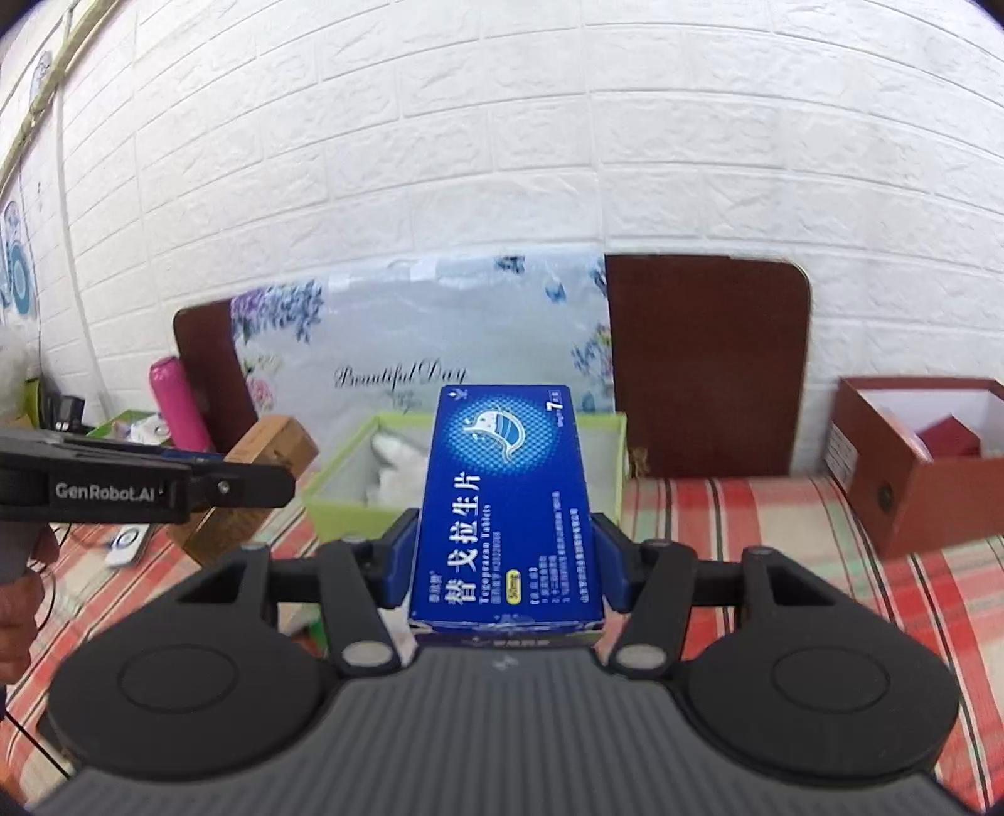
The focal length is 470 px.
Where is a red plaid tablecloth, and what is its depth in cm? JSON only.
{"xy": [721, 514], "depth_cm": 41.6}
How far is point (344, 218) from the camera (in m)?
0.485
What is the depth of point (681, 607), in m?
0.070
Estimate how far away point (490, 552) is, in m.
0.124
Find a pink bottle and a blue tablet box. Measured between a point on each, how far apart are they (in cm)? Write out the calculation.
Pink bottle: pixel (176, 402), depth ~ 57.3 cm
Blue tablet box: pixel (508, 495), depth ~ 14.0 cm
Offset in the image plane ~ 49.4 cm
Depth offset = 57.3 - 14.0 = 43.3 cm
Straight-line distance = sqrt(offset in the image plane**2 + depth offset**2) = sqrt(49.4**2 + 43.3**2) = 65.7 cm
